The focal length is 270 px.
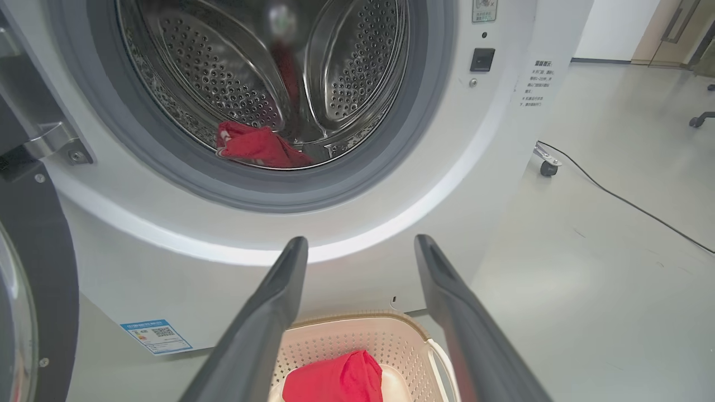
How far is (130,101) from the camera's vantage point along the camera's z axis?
244mm

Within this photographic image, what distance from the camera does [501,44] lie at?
0.24m

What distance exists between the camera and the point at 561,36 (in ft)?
0.76

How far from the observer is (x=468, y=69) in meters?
0.26

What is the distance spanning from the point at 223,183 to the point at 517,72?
1.072ft

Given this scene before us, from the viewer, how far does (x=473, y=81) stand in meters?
0.26

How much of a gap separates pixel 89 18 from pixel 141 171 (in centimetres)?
13.6

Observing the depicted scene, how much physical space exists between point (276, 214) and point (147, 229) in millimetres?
149

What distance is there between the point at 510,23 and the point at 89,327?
72.9 centimetres

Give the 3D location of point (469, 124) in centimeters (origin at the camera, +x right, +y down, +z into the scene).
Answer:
(12.2, -9.6, 29.4)

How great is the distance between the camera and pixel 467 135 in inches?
11.89

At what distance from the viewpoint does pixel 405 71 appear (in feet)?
0.87

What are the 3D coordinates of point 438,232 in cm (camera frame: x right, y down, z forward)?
(11.9, 2.8, 39.4)

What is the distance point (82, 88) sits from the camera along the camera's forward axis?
8.55 inches

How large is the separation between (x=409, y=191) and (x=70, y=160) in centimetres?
35.6

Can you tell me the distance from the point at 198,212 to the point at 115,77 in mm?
154

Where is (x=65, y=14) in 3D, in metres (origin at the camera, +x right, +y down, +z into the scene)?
(-0.217, -0.148, 0.184)

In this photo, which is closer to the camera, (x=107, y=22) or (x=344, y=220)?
(x=107, y=22)

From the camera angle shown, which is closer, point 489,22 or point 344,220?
point 489,22

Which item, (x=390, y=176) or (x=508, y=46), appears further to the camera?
(x=390, y=176)

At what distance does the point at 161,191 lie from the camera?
0.30 metres
